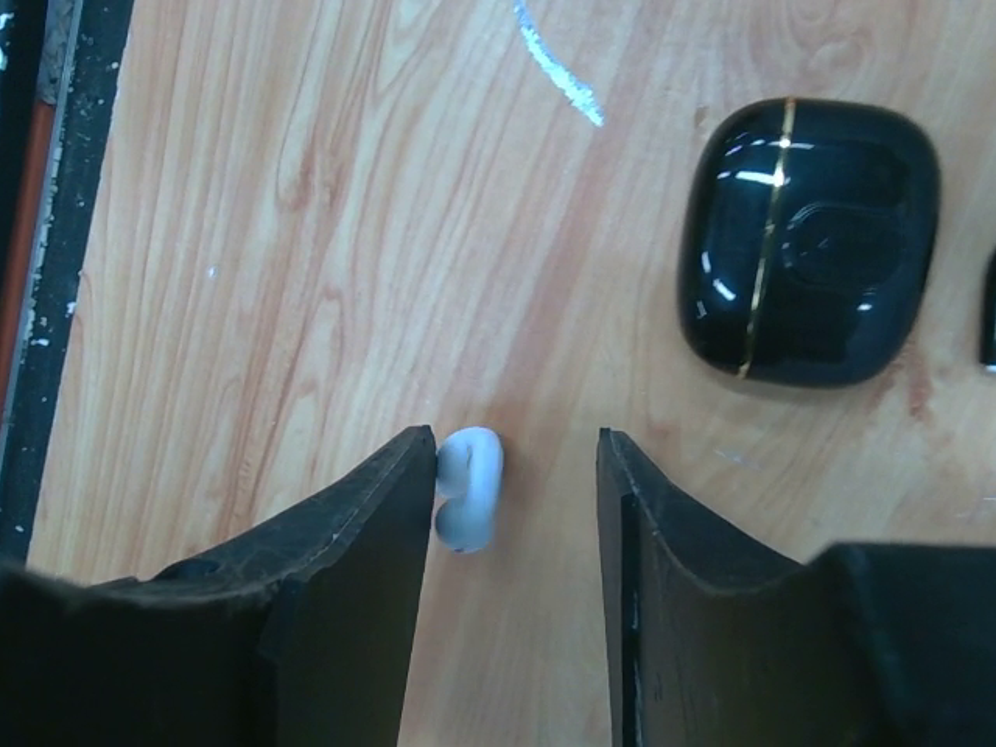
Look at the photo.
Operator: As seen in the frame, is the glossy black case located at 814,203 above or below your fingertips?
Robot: above
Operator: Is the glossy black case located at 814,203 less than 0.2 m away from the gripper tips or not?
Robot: yes
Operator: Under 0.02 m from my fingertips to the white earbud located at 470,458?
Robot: yes
